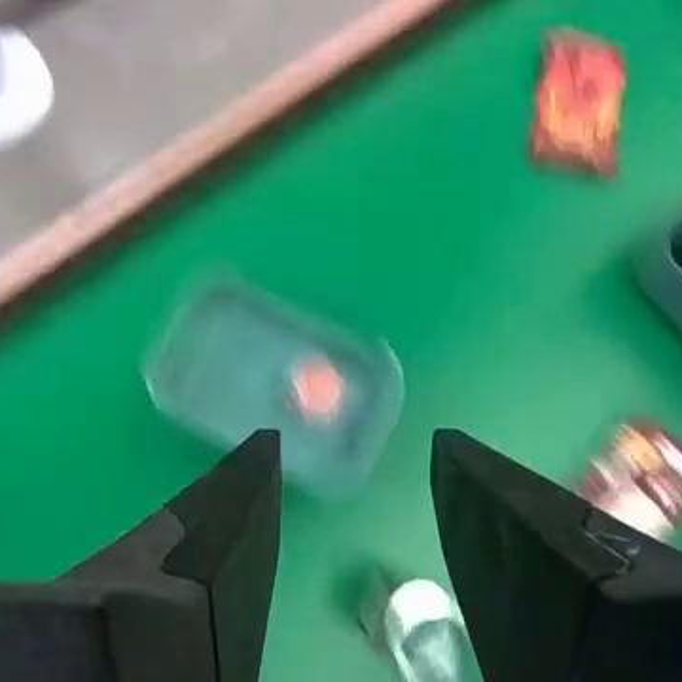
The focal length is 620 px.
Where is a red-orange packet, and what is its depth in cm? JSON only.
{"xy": [582, 86], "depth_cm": 52.7}
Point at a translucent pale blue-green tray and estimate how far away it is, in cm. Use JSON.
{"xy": [235, 340], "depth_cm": 46.1}
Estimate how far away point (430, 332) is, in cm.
47.6
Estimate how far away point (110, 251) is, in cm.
47.9
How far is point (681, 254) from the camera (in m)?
0.453
